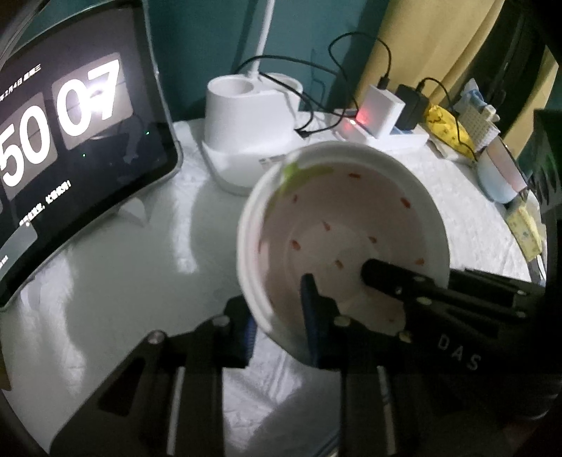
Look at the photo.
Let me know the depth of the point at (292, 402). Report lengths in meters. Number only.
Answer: 0.101
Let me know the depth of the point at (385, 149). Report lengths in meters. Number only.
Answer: 0.256
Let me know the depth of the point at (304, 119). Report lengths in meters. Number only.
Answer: 0.253
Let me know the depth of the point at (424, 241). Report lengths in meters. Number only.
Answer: 0.115
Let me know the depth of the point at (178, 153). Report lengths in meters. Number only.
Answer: 0.156
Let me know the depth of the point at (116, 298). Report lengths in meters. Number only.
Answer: 0.111
